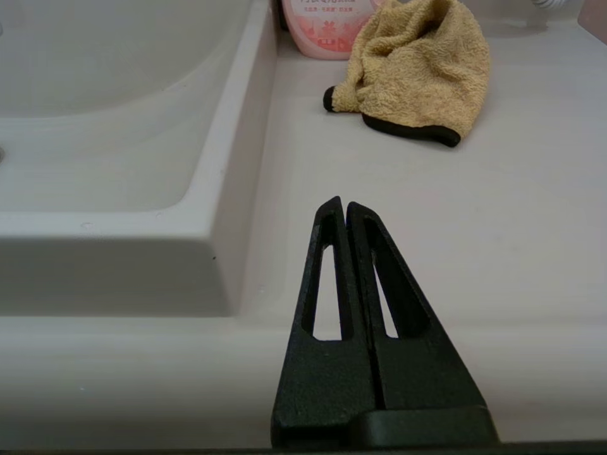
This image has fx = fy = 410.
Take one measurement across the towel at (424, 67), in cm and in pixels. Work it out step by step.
Physical size ≈ 12.3 cm
Opposite edges: (355, 40), (486, 92)
Apparent size = √((486 − 355)² + (92 − 40)²) = 141 px
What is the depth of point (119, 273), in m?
0.18
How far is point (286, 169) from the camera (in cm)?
29.1
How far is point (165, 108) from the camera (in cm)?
41.6
